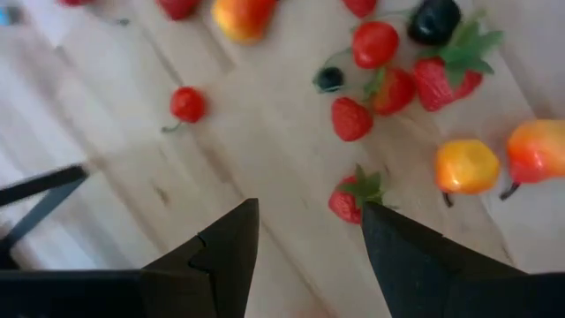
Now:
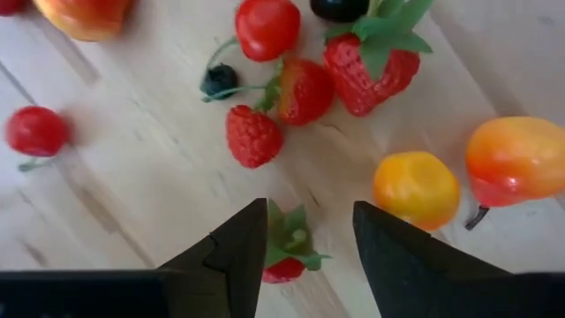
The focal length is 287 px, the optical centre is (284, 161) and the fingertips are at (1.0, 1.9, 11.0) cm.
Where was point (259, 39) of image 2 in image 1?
[368, 53]
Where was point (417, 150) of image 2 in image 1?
[471, 138]
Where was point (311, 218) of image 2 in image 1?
[384, 183]
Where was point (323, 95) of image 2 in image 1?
[407, 95]
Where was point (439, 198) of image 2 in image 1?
[483, 174]
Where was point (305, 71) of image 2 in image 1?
[398, 78]
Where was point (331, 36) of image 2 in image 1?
[423, 57]
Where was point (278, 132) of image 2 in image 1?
[370, 118]
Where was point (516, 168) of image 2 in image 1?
[545, 156]
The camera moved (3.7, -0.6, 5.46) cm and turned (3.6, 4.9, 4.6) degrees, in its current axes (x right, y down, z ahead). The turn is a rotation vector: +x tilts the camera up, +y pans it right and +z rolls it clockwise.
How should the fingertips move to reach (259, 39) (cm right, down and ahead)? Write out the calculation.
In image 1: (368, 53)
Lens distortion: small
With the camera's turn undone = (368, 53) rotated by (-3.6, -4.9, -4.6) degrees = (333, 70)
Shift in x = 333 - 259 = 74 px
Pixels from centre = 333 - 284 = 49 px
Depth = (focal length × move right - pixels from centre × move ahead) / shift = (287 × 3.7 - 49 × 5.46) / 74 = (1061.9 - 267.54) / 74 = 794.36 / 74 = 10.7 cm
Right of the camera = (x - centre x) × depth / focal length = (259 - 284) × 10.7 / 287 = -0.9 cm
Down from the camera = (y - centre y) × depth / focal length = (39 - 161) × 10.7 / 287 = -4.5 cm
From the fingertips = (right, down, depth) - fingertips = (-0.9, -4.5, 10.7) - (1.0, 1.9, 11.0) = (-1.9, -6.4, -0.3) cm
Would the fingertips close on that exact spot? no
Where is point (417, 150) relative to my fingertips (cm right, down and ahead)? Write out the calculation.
In image 1: (471, 138)
Lens distortion: small, but the shift is too small to rely on once the turn is undone
Depth by eye ≈ 12.0 cm
Right of the camera = (x - centre x) × depth / focal length = (417 - 284) × 12.0 / 287 = 5.6 cm
Down from the camera = (y - centre y) × depth / focal length = (150 - 161) × 12.0 / 287 = -0.5 cm
From the fingertips = (right, down, depth) - fingertips = (5.6, -0.5, 12.0) - (1.0, 1.9, 11.0) = (4.6, -2.4, 1.0) cm
Would the fingertips close on that exact spot? no
